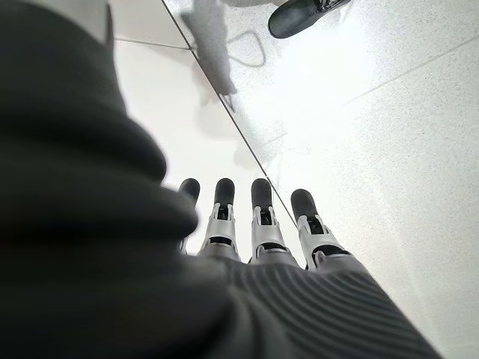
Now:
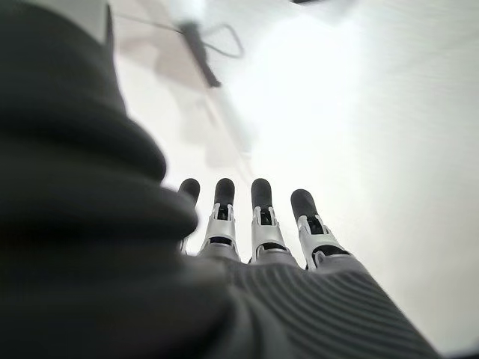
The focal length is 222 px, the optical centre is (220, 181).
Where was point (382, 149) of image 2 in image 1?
[395, 150]
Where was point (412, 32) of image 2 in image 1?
[418, 38]
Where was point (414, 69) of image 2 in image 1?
[422, 73]
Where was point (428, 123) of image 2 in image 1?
[441, 124]
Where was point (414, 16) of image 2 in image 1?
[418, 24]
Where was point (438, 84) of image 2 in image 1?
[447, 86]
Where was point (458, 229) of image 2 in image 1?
out of view
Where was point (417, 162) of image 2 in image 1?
[432, 163]
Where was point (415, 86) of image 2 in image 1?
[425, 88]
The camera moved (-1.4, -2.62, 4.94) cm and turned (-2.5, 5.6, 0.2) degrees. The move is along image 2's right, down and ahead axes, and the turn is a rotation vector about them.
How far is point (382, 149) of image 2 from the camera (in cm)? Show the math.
Match in image 1: (395, 150)
Lens distortion: small
Corrected for the turn = (395, 150) rotated by (2.5, -5.6, -0.2) degrees = (363, 142)
Shift in x = 363 - 382 = -19 px
Pixels from centre = 363 - 220 = 143 px
Depth = (focal length × move right - pixels from centre × move ahead) / shift = (222 × (-1.4) - 143 × 4.94) / (-19) = (-310.8 - 706.42) / (-19) = -1017.22 / (-19) = 53.5 cm
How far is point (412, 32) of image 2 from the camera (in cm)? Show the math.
Match in image 1: (418, 38)
Lens distortion: small
Corrected for the turn = (418, 38) rotated by (2.5, -5.6, -0.2) degrees = (386, 35)
Shift in x = 386 - 412 = -26 px
Pixels from centre = 386 - 220 = 166 px
Depth = (focal length × move right - pixels from centre × move ahead) / shift = (222 × (-1.4) - 166 × 4.94) / (-26) = (-310.8 - 820.04) / (-26) = -1130.84 / (-26) = 43.5 cm
